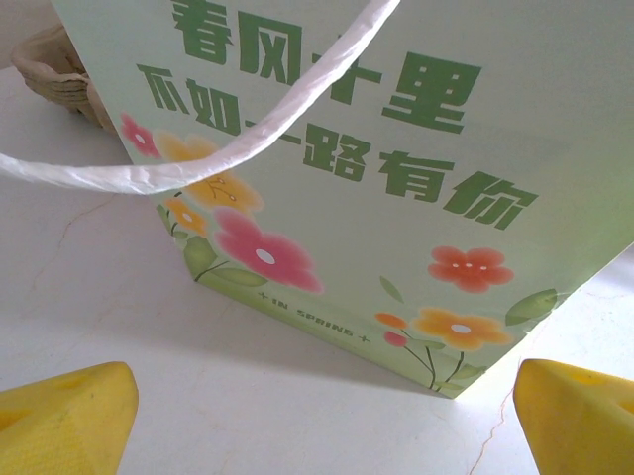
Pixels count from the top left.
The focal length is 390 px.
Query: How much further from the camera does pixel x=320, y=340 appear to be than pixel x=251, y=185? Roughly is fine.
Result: 0.12 m.
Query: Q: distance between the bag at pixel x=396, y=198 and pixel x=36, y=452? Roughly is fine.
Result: 0.11 m.
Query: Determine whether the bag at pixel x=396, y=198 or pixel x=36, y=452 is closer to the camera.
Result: Pixel x=36, y=452.
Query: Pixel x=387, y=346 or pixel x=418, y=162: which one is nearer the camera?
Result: Pixel x=418, y=162.
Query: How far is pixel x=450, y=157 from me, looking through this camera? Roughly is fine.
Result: 0.11 m.
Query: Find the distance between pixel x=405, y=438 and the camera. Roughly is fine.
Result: 0.24 m.
